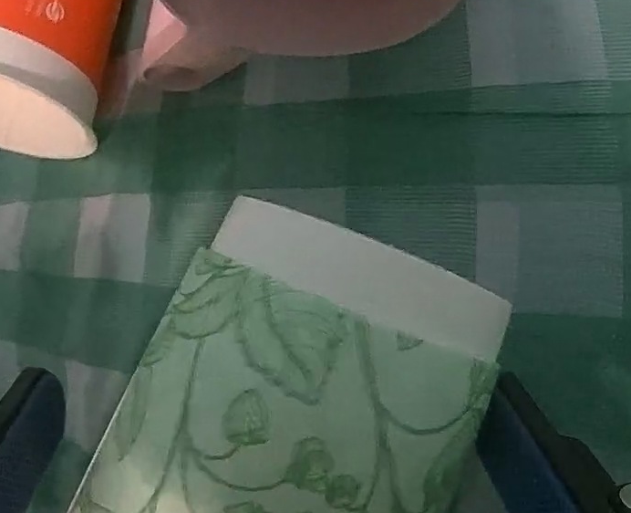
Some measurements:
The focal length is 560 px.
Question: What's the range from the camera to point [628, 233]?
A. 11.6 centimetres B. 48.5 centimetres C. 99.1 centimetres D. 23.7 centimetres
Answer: A.

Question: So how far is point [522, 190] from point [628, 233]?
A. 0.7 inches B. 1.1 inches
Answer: B.

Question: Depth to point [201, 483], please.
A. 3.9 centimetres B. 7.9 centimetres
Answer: B.

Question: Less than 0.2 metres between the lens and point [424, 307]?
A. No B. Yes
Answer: B.

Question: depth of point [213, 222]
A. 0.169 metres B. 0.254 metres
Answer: A.

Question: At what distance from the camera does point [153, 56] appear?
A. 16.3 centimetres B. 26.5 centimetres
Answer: A.

